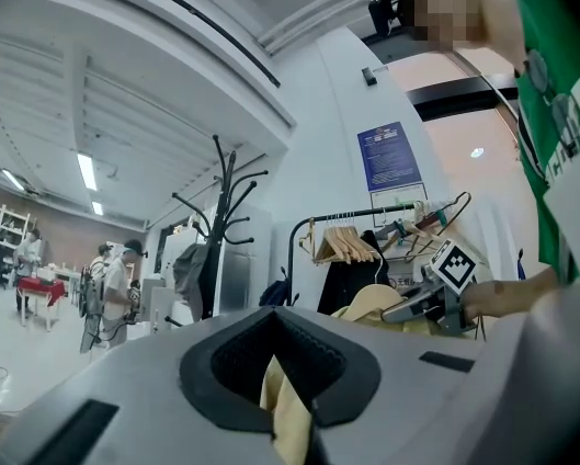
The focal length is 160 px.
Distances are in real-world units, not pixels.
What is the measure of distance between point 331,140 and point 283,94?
1.244 metres

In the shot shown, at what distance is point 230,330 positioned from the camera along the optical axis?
0.239ft

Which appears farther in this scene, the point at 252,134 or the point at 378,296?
the point at 252,134

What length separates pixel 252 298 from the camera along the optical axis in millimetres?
958

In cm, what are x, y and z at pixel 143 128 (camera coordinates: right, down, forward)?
(-161.1, -116.9, 122.4)

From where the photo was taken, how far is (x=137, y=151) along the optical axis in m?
1.537

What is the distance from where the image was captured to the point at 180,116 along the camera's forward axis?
47.52 inches

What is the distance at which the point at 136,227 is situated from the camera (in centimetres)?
357.6

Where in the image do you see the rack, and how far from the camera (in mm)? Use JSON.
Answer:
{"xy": [224, 219], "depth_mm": 566}

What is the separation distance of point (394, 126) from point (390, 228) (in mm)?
754

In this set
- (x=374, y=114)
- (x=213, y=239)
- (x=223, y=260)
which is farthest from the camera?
(x=374, y=114)

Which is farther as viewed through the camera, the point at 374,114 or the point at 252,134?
the point at 252,134

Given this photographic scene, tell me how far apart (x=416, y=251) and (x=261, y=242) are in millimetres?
855

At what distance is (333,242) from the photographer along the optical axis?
0.671 meters

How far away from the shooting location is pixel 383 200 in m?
0.862

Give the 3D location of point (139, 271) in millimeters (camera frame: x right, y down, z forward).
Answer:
(-4645, 1291, 3897)

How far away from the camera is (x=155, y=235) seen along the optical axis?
412.5 centimetres

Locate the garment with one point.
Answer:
[287,417]

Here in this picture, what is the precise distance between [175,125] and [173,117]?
109 mm
